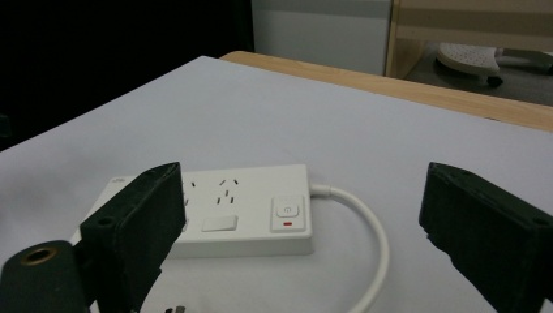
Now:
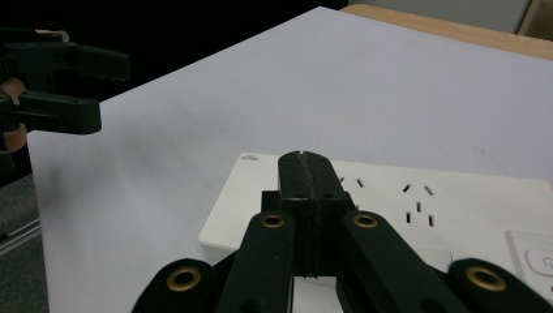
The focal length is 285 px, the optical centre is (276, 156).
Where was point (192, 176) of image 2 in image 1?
[76, 204]
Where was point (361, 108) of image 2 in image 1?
[217, 134]
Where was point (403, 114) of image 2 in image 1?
[245, 134]
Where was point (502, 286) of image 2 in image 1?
on the gripper
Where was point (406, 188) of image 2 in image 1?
[222, 182]
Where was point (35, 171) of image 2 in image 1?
out of view
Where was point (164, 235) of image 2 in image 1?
hidden
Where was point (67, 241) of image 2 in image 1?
out of view
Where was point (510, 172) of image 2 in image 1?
[302, 163]
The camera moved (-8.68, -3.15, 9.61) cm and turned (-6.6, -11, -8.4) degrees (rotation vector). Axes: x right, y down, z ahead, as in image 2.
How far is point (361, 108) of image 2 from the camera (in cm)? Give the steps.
Match in image 1: (217, 134)
Lens distortion: small
With the camera's turn undone = (217, 134) rotated by (6.6, 11, 8.4) degrees = (278, 97)
Shift in x = 278 - 361 = -83 px
Pixels from centre = 278 - 276 = 2 px
Depth = (focal length * move right - pixels from centre * move ahead) / shift = (285 * (-8.68) - 2 * 9.61) / (-83) = (-2473.8 - 19.22) / (-83) = -2493.02 / (-83) = 30.0 cm
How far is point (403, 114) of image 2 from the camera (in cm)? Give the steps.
Match in image 1: (245, 134)
Lens distortion: small
With the camera's turn undone = (245, 134) rotated by (6.6, 11, 8.4) degrees = (306, 100)
Shift in x = 306 - 403 = -97 px
Pixels from centre = 306 - 276 = 30 px
Depth = (focal length * move right - pixels from centre * move ahead) / shift = (285 * (-8.68) - 30 * 9.61) / (-97) = (-2473.8 - 288.3) / (-97) = -2762.1 / (-97) = 28.5 cm
